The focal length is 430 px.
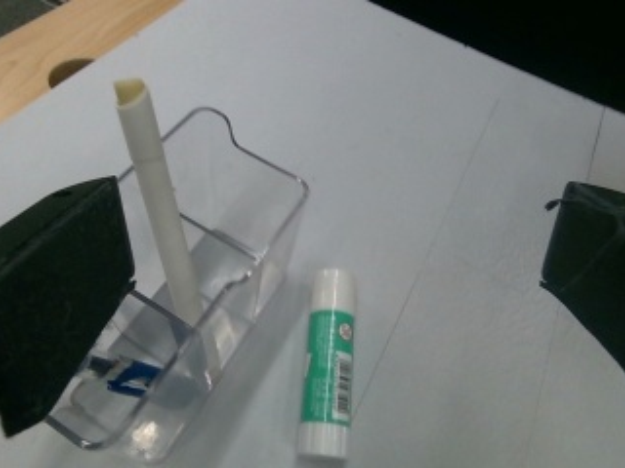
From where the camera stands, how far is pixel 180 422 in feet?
0.688

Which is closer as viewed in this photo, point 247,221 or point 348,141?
point 247,221

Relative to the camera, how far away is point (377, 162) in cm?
32.7

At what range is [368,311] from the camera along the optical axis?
0.854 ft

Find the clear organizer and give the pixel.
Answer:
(272,250)

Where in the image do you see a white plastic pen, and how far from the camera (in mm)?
[159, 209], 170 mm

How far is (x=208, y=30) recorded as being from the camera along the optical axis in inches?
15.06

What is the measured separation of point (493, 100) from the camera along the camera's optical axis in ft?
1.283

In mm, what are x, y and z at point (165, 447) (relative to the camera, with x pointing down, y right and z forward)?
(104, -72, 204)

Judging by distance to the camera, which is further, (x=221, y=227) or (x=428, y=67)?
(x=428, y=67)

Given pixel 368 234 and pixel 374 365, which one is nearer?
pixel 374 365

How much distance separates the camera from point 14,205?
261 millimetres

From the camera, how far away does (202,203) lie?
237 millimetres

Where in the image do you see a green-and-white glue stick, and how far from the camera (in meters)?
[331, 367], 0.214 meters

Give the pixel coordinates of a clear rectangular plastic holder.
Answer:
(272,221)

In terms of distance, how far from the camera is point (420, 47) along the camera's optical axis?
1.374 ft

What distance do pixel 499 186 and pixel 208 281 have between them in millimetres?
234

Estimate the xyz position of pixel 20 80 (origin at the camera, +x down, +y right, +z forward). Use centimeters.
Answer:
(-12.4, -23.7, 33.9)

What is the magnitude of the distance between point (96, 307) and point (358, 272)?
0.688 ft

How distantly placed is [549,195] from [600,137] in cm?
10.5

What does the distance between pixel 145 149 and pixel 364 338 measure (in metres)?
0.161
